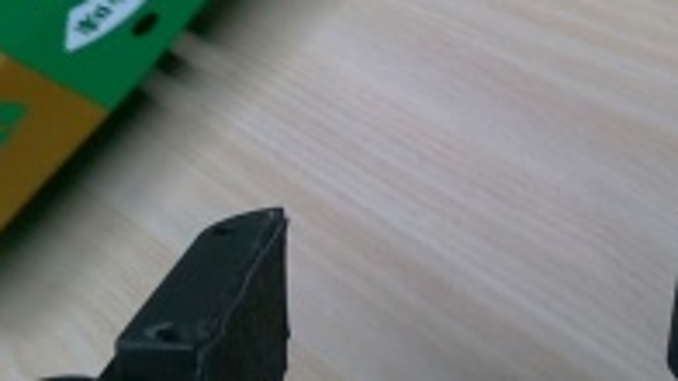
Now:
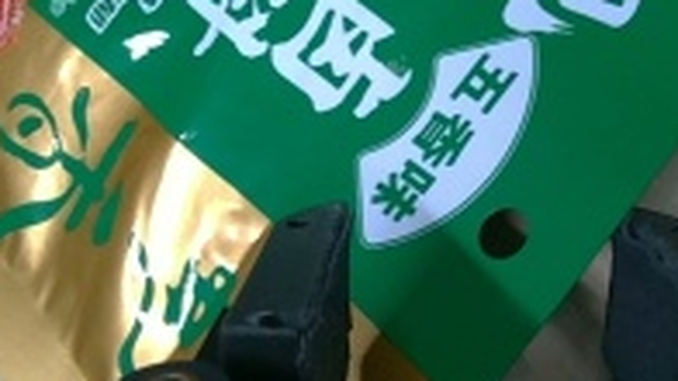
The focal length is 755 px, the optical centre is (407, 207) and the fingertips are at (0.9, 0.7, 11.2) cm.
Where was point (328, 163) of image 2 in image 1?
[50, 16]
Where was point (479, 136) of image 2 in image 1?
out of view
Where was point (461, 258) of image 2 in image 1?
[120, 41]
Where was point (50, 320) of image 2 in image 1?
out of view
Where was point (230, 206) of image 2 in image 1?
out of view
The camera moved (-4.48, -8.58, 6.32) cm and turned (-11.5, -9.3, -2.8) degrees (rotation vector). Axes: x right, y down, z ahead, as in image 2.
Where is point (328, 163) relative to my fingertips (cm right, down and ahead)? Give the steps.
In image 1: (50, 16)
Lens distortion: small
Without the rotation = (50, 16) rotated by (11.5, 9.3, 2.8) degrees = (184, -154)
Shift in y = -154 - 163 = -317 px
Pixels from centre = -154 - 207 = -361 px
Depth = (focal length × move down - pixels from centre × move ahead) / shift = (755 × (-8.58) - (-361) × 6.32) / (-317) = (-6477.9 - (-2281.52)) / (-317) = -4196.38 / (-317) = 13.2 cm
Right of the camera = (x - centre x) × depth / focal length = (328 - 407) × 13.2 / 755 = -1.4 cm
Down from the camera = (y - centre y) × depth / focal length = (163 - 207) × 13.2 / 755 = -0.8 cm
Offset = (right, down, depth) - fingertips = (-1.4, -0.8, 13.2) - (0.9, 0.7, 11.2) = (-2.3, -1.5, 2.0) cm
Between the fingers? no
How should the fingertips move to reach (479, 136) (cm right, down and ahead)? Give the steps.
In image 1: out of view, so can't triangulate
Depth ≈ 12.0 cm
Right of the camera = (x - centre x) × depth / focal length = (479 - 407) × 12.0 / 755 = 1.1 cm
Down from the camera = (y - centre y) × depth / focal length = (136 - 207) × 12.0 / 755 = -1.1 cm
Offset = (right, down, depth) - fingertips = (1.1, -1.1, 12.0) - (0.9, 0.7, 11.2) = (0.2, -1.8, 0.8) cm
Between the fingers? maybe
